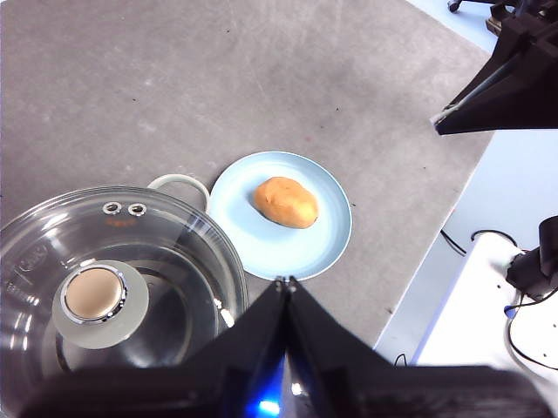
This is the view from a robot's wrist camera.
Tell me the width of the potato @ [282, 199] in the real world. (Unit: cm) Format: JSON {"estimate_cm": 6}
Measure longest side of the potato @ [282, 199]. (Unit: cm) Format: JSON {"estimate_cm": 9}
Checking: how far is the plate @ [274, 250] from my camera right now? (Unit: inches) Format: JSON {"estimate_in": 21}
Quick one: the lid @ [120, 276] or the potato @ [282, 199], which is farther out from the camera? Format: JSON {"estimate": "potato"}
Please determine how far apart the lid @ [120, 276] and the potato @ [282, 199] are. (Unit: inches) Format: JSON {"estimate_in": 10}
